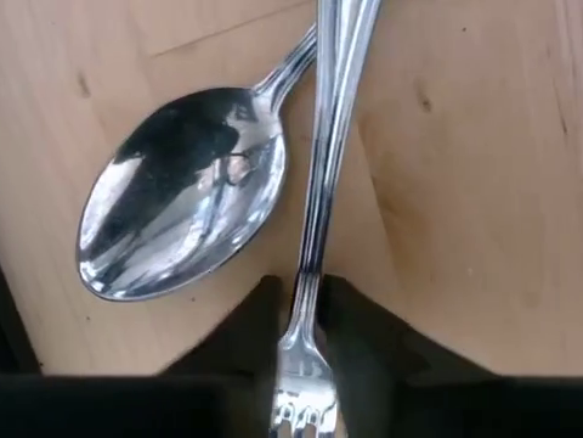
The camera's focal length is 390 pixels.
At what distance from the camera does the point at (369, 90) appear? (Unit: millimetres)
Somewhere near 86 millimetres.
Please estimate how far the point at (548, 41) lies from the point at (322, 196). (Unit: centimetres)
About 5.8 centimetres apart.
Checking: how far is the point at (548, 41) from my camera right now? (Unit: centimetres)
8.7 centimetres.
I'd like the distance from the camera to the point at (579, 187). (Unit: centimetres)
About 9.2 centimetres from the camera.
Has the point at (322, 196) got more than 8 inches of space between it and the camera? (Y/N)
N.
